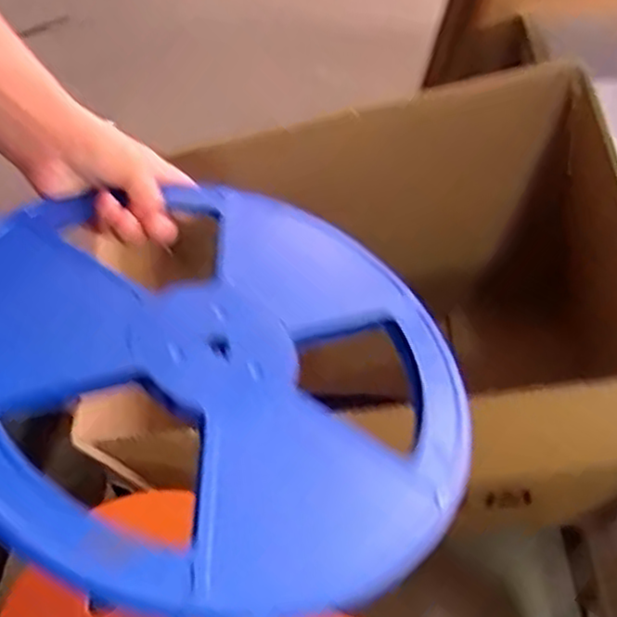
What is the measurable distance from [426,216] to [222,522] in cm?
78.5

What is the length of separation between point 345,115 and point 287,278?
64.1 cm

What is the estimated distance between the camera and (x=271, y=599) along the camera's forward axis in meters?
0.35

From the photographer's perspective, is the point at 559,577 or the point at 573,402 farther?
the point at 559,577

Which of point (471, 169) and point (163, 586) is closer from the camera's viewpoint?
point (163, 586)

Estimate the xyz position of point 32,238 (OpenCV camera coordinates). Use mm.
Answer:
(-172, -43, 451)

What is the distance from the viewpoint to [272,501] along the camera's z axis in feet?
1.28

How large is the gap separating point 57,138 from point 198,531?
27.8cm

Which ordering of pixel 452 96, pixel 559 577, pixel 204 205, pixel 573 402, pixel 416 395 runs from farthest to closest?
pixel 559 577 → pixel 452 96 → pixel 573 402 → pixel 204 205 → pixel 416 395

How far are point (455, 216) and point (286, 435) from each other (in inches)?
27.47

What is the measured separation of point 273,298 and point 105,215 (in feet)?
0.42

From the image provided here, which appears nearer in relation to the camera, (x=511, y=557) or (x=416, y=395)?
(x=416, y=395)

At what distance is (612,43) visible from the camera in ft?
3.79

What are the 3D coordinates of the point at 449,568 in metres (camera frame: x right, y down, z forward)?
(0.238, 0.440, 1.236)

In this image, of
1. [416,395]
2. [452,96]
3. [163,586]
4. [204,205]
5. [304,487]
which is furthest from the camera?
[452,96]

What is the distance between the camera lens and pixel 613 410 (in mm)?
672

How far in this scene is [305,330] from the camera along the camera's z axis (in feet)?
1.71

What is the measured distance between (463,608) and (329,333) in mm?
860

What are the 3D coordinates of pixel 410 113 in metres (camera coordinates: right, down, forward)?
(0.143, -0.273, 1.050)

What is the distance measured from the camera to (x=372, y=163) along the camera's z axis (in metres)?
1.12

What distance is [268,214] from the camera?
554 millimetres

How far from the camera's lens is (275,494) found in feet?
1.29

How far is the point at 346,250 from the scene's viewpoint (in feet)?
1.80
